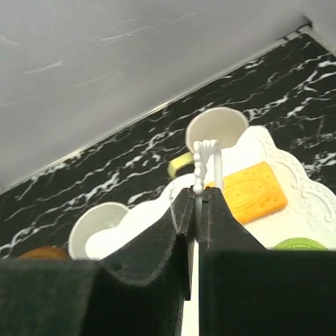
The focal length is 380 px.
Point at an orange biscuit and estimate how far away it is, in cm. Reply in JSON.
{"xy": [247, 189], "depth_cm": 25.0}
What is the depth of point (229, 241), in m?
0.088
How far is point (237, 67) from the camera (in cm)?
73.7
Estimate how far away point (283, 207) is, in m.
0.242
